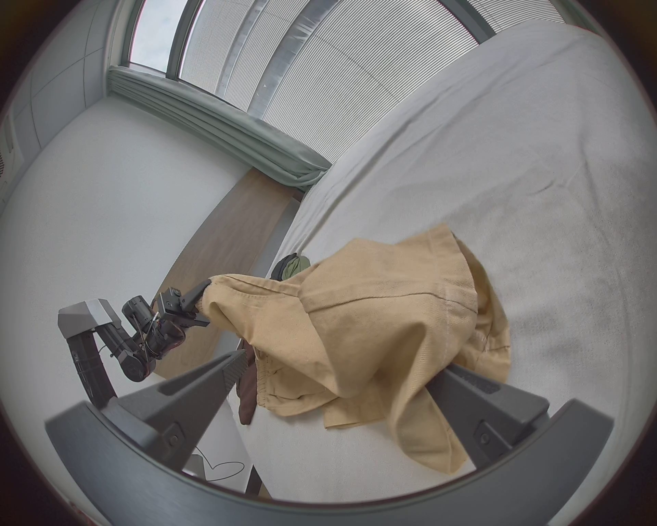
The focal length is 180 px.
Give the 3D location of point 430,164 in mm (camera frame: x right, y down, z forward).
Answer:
(184, -178, 267)

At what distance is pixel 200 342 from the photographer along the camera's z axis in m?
0.702

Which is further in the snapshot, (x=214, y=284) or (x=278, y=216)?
(x=278, y=216)

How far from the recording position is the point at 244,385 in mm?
420

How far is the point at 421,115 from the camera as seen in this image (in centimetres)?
39.5

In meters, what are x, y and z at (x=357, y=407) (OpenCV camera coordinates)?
(0.033, 0.163, 0.166)

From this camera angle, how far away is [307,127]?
1020 millimetres

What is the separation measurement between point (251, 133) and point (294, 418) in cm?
145.3

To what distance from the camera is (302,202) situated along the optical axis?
1270 mm

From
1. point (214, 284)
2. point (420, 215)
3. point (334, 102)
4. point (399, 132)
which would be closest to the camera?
point (420, 215)

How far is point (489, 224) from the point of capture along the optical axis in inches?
5.66

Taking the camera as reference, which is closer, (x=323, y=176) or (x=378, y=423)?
(x=378, y=423)

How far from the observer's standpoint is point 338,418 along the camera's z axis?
173 mm

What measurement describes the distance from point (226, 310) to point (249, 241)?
2.871ft

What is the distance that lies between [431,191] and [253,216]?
108.9cm

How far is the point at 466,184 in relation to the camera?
0.186 m

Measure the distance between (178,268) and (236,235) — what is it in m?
0.381

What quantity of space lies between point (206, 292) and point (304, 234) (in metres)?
0.491

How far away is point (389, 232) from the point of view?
0.284 meters

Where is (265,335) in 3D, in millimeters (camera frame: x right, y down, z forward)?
(-82, 93, 213)

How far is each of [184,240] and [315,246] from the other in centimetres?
84.1

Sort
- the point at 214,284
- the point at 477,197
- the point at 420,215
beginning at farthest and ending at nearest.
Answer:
the point at 214,284 → the point at 420,215 → the point at 477,197

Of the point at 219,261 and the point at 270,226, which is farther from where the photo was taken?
the point at 270,226
